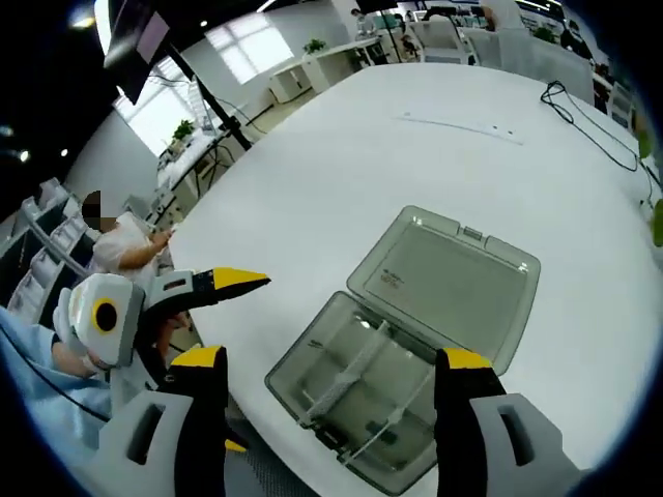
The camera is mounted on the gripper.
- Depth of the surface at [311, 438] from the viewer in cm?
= 16.3
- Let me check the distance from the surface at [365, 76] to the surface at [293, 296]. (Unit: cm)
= 94.3
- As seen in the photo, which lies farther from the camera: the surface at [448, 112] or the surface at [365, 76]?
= surface at [365, 76]
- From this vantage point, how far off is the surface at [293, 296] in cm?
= 26.6
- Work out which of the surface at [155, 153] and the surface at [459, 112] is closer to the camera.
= surface at [459, 112]
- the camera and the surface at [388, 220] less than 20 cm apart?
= No
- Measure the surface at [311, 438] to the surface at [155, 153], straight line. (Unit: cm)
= 478.0
